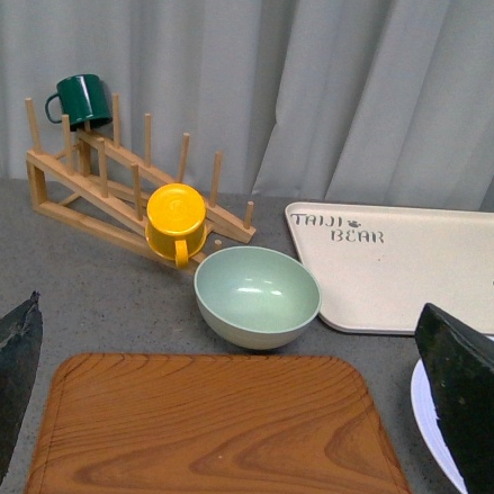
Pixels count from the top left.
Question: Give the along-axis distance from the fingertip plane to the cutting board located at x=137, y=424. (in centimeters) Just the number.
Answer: 17.5

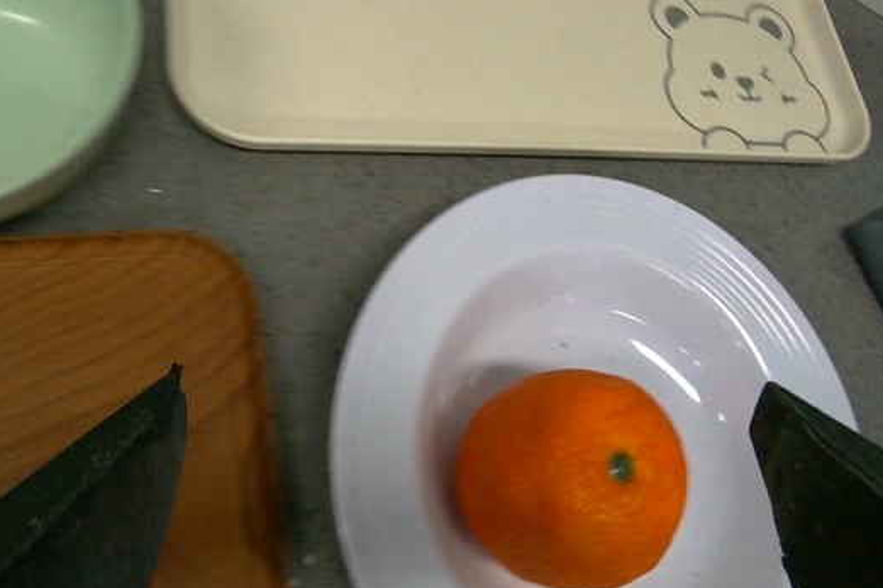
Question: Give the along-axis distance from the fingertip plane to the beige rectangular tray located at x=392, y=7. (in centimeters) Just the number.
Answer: 27.3

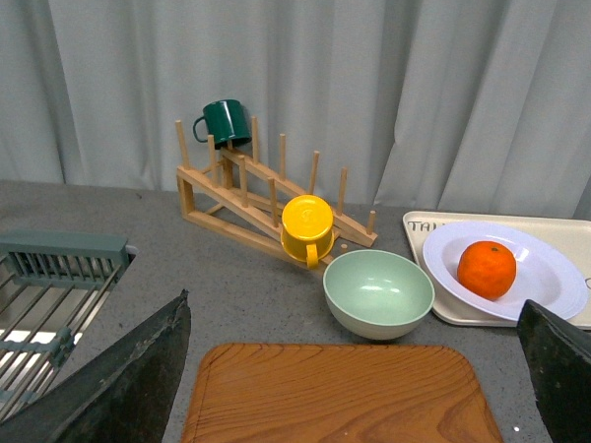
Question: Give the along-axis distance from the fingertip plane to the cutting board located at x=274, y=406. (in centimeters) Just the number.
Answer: 17.5

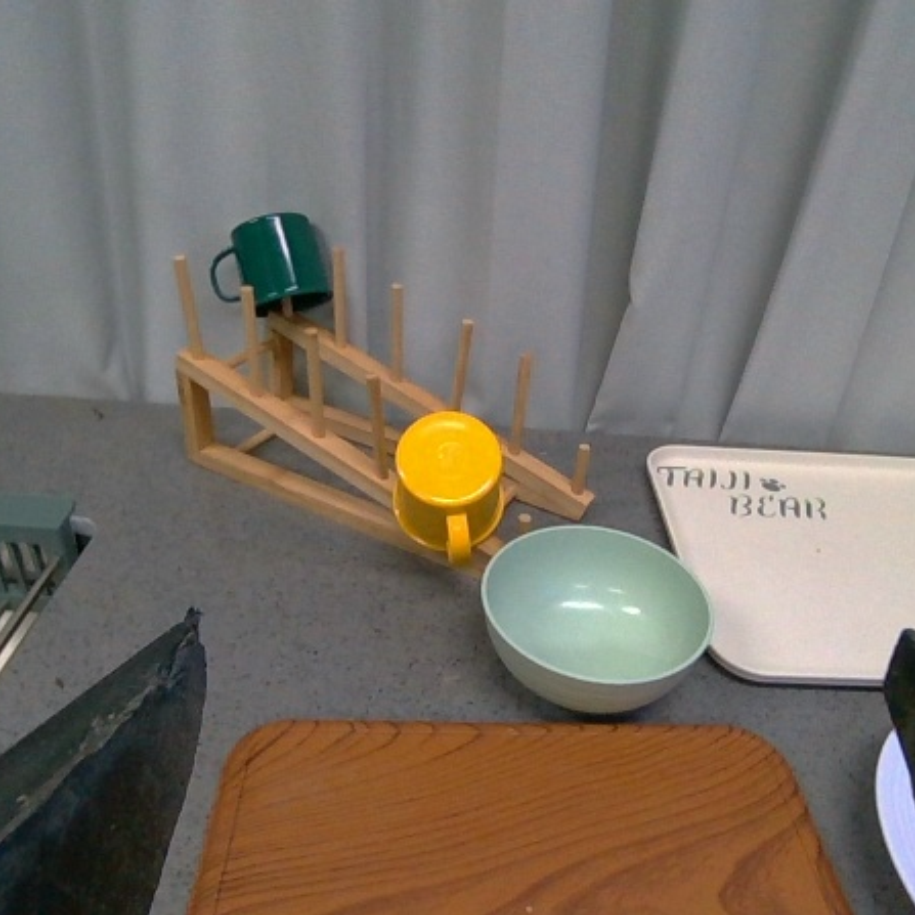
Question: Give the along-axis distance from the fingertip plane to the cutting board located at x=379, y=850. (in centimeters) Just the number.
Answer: 17.5

